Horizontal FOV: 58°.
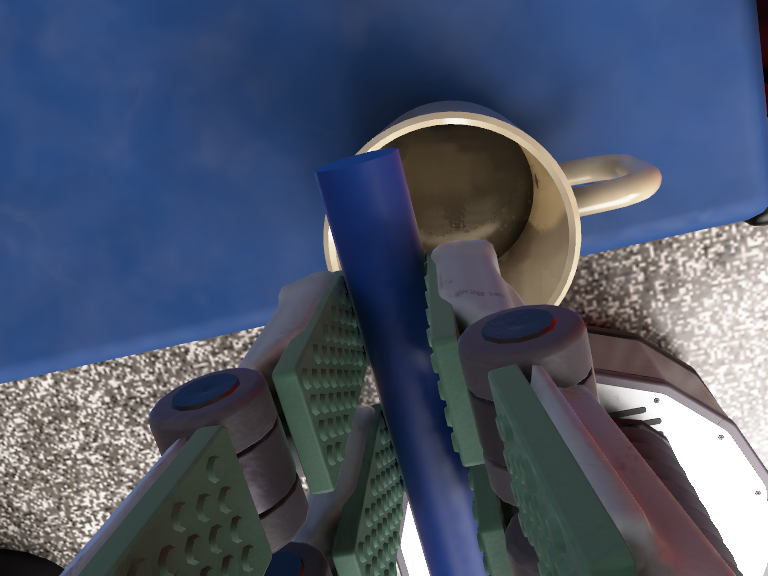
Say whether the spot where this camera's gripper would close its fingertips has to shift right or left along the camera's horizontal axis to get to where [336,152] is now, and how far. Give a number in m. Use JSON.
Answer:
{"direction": "left", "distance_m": 0.028}

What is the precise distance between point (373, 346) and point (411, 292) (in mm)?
13

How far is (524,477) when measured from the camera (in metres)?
0.063

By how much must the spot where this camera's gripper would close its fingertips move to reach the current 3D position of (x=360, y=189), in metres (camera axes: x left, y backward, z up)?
(0.009, 0.006, 0.040)

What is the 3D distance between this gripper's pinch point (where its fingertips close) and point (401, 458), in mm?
17

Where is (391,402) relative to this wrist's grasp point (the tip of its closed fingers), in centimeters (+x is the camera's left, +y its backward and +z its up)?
(0.4, -0.9, 0.1)

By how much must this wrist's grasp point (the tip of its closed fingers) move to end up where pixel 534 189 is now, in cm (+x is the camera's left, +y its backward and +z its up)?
(-6.4, -19.5, 6.8)

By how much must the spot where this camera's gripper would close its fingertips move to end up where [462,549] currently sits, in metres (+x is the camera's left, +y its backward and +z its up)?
(-0.011, -0.016, -0.031)

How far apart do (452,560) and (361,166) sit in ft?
0.272

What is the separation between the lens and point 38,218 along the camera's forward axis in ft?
1.173

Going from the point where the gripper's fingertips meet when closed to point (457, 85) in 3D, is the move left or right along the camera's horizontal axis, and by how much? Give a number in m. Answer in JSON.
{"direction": "right", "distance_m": 0.028}

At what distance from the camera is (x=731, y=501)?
40.87 inches

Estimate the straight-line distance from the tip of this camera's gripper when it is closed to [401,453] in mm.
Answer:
16

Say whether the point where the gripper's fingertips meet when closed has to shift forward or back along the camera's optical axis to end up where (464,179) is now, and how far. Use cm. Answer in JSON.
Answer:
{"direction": "forward", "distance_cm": 20.0}

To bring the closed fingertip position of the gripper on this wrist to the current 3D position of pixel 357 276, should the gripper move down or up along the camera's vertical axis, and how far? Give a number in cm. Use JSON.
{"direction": "up", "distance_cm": 2.5}

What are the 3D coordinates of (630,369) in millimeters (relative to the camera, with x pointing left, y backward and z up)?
(-363, -1028, -120)

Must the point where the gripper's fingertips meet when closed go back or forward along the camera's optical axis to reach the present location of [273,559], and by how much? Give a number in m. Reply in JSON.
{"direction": "back", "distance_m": 0.024}

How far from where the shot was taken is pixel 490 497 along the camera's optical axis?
0.107 meters

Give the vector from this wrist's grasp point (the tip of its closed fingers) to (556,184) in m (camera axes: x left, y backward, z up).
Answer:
(-0.053, -0.109, 0.058)
